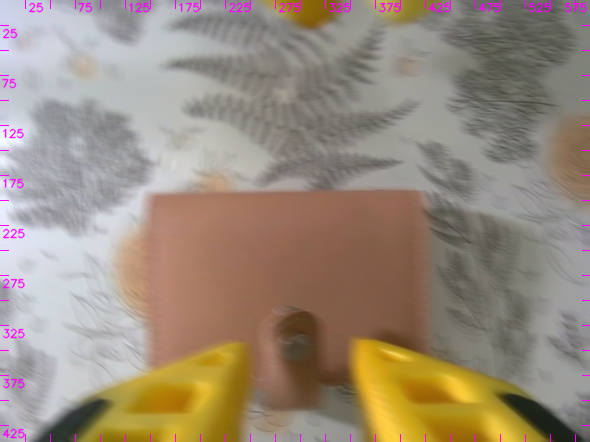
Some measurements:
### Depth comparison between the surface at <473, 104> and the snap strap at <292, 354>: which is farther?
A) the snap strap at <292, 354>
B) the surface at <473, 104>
B) the surface at <473, 104>

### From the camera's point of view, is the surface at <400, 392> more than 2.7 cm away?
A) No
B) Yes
B) Yes

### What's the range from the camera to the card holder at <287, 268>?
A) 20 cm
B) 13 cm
B) 13 cm

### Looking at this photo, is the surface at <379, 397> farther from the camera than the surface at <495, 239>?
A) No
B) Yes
A) No

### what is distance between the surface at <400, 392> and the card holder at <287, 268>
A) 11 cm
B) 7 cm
B) 7 cm

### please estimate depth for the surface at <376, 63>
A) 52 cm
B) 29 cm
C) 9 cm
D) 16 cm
D) 16 cm

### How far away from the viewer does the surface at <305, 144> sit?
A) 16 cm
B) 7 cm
A) 16 cm

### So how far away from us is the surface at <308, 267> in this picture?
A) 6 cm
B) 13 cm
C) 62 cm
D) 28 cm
B) 13 cm

